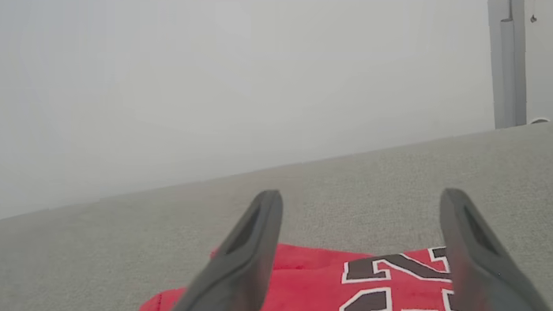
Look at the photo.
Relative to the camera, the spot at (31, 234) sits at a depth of 559 mm.
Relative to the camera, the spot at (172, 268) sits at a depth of 380 mm.
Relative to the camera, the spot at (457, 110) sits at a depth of 615 mm.
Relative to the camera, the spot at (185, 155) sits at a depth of 754 mm.
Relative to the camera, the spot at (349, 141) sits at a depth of 680 mm.
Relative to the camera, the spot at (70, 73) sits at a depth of 708 mm.
